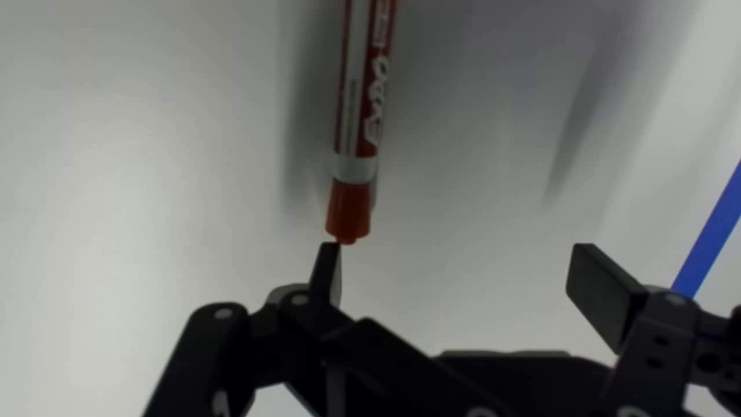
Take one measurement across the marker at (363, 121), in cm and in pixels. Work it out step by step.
Actual span ≈ 1.8 cm
Edges: (336, 119), (382, 123)
Span in the image = sqrt((382 - 336)^2 + (123 - 119)^2) = 46 px
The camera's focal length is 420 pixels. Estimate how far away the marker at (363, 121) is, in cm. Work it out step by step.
Depth = focal length * actual span / span in the image = 420 * 1.8 / 46 = 16.4 cm
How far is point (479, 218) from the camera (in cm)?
20.5
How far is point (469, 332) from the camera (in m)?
0.234
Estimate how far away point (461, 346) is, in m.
0.237
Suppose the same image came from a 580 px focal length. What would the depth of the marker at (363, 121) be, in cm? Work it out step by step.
Depth = focal length * actual span / span in the image = 580 * 1.8 / 46 = 22.7 cm
